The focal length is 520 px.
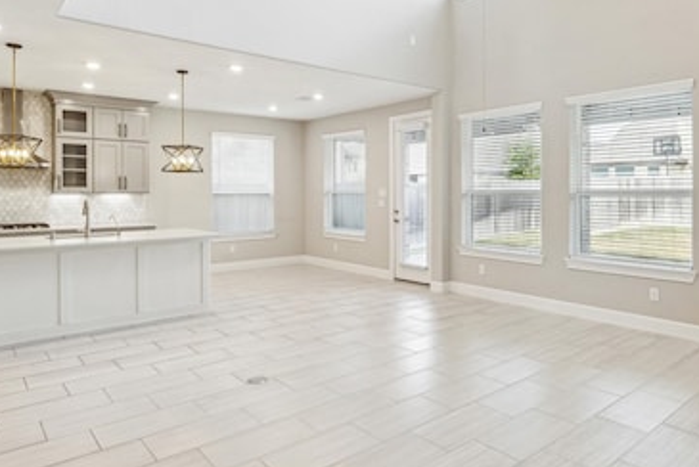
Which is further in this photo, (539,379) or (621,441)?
(539,379)

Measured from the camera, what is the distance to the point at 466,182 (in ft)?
21.8

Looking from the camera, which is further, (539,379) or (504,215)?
(504,215)

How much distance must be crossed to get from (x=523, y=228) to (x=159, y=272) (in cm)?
405

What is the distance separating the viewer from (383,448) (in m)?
2.80

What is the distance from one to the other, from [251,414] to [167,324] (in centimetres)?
244

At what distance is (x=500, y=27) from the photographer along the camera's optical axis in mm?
6036

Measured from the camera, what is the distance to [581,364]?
4.08 metres

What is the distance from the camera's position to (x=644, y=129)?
4.92 m

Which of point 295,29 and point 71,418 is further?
point 295,29

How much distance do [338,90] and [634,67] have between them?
345 centimetres

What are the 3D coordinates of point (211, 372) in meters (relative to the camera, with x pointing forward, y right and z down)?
(3.97, -1.02, 1.01)

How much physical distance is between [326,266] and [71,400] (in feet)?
19.0

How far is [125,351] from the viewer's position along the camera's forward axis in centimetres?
448

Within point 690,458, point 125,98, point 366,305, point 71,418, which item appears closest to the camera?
point 690,458

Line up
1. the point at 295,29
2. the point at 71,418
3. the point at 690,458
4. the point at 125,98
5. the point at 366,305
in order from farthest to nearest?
the point at 125,98 → the point at 366,305 → the point at 295,29 → the point at 71,418 → the point at 690,458

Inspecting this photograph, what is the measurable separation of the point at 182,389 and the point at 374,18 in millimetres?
4389

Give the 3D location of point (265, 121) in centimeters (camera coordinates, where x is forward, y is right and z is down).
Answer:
(902, -147, -200)

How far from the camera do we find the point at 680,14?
14.9ft

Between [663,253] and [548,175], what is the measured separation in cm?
137

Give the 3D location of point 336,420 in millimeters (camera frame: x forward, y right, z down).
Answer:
(3150, -74, 1076)

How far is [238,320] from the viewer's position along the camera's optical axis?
5.47 metres

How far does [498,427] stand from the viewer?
3034 millimetres
